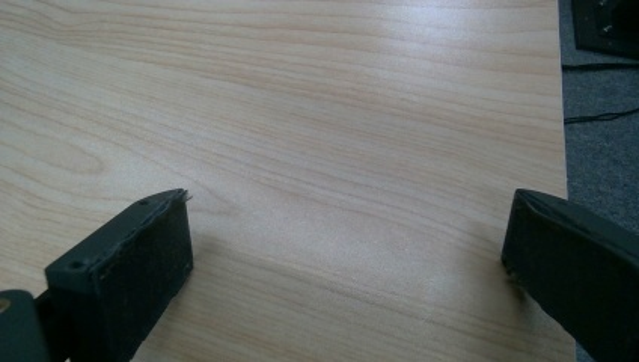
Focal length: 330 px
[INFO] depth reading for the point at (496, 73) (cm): 13.0
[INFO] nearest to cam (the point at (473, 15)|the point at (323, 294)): point at (323, 294)
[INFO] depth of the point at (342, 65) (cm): 13.3
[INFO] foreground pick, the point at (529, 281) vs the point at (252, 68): point at (529, 281)
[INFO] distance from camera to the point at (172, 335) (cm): 8.9
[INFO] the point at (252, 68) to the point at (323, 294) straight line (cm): 9.1
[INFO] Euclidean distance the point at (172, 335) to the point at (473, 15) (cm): 16.9
